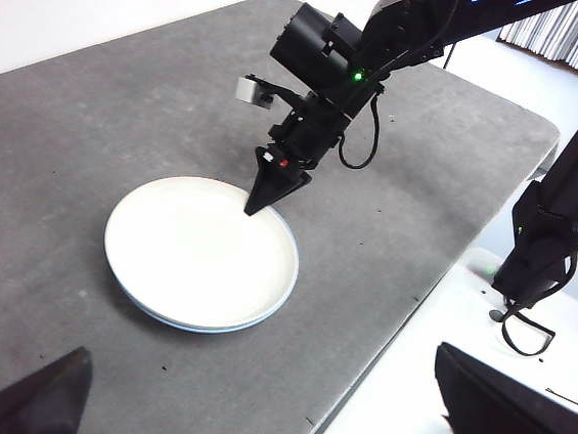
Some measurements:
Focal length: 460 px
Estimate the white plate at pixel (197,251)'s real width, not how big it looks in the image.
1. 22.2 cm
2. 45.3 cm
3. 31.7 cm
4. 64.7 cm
1
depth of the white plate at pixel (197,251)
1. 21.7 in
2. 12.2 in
1
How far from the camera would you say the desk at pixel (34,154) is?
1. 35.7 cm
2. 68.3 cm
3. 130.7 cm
2
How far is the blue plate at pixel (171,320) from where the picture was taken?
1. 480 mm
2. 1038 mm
1
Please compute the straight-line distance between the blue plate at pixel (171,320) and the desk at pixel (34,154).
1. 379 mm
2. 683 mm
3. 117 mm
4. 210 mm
1
